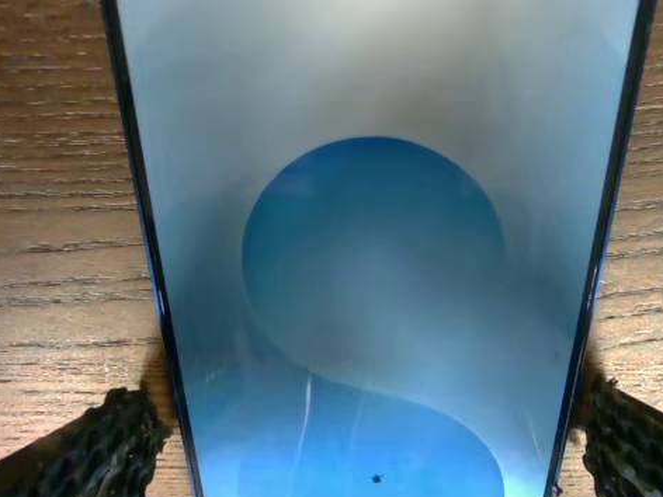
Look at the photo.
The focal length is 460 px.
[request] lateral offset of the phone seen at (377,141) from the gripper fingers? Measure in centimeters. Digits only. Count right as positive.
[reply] +0.1
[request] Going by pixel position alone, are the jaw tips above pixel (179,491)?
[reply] yes
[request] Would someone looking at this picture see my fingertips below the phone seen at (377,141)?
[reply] yes
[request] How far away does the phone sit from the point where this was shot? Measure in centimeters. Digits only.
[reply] 7.4
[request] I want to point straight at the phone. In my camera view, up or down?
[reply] up
